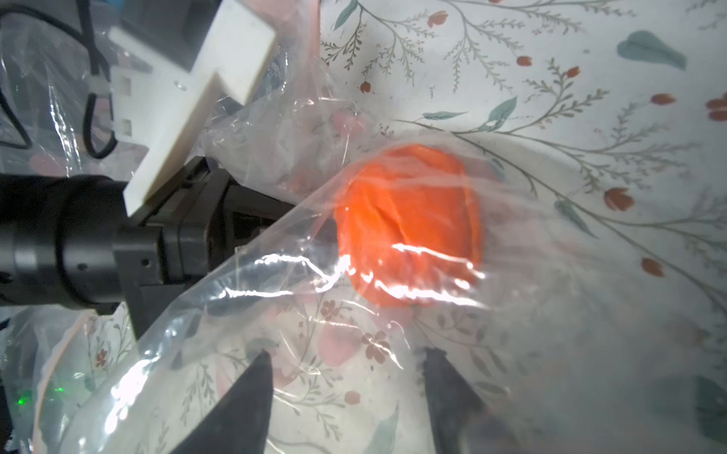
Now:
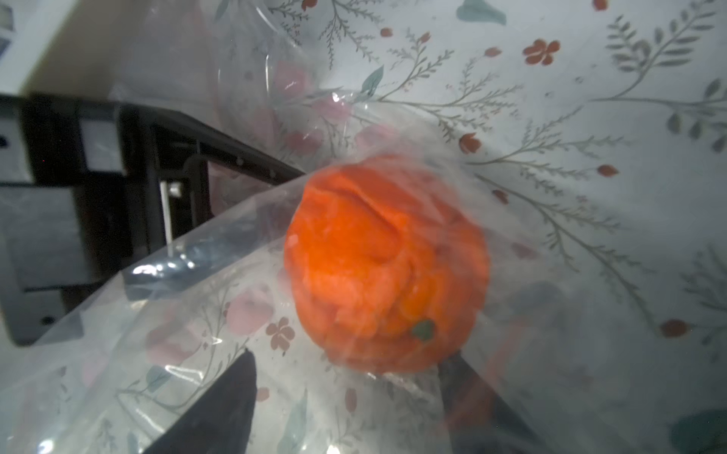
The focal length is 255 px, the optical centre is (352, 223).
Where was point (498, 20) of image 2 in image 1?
[674, 63]
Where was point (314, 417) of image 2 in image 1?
[404, 437]
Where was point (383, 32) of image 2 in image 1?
[520, 60]
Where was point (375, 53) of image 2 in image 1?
[508, 82]
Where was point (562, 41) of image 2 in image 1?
out of view
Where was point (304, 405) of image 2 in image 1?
[395, 422]
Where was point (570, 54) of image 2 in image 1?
out of view
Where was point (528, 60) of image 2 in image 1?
[712, 116]
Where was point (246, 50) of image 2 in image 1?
[366, 61]
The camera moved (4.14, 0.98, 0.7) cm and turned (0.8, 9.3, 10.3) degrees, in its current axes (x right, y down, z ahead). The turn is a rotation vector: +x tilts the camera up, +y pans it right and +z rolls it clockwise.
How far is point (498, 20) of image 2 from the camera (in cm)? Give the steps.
In image 1: (674, 63)
Lens distortion: small, but non-square pixels can throw off triangulation
Depth ≈ 15.0 cm
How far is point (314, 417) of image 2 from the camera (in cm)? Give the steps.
In image 1: (404, 437)
Lens distortion: small, but non-square pixels can throw off triangulation
Depth ≈ 12.2 cm
